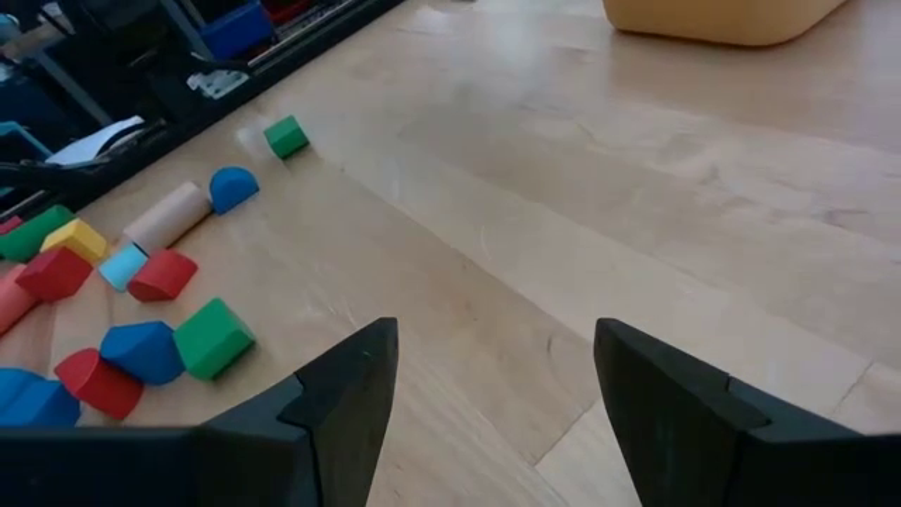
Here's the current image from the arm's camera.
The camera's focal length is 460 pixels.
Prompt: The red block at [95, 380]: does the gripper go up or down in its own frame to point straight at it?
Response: You'd move down.

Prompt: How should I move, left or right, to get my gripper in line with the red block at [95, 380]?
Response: Confirmed: left.

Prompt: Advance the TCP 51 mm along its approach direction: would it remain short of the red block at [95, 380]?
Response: Yes

